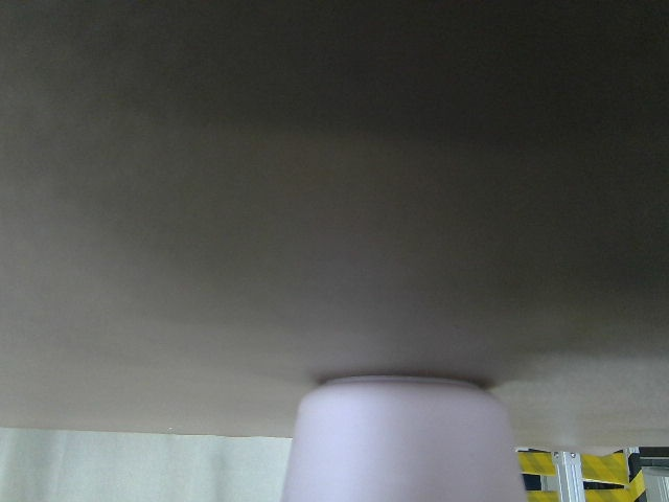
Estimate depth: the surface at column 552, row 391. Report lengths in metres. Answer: about 0.146 metres
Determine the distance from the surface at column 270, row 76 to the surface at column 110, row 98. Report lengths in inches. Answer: about 0.4 inches
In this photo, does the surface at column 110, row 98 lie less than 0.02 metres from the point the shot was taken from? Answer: nope
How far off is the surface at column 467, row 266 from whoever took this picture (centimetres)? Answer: about 5.4 centimetres
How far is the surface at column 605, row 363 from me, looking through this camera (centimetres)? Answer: about 10.3 centimetres
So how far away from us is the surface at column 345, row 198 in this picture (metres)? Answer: about 0.041 metres
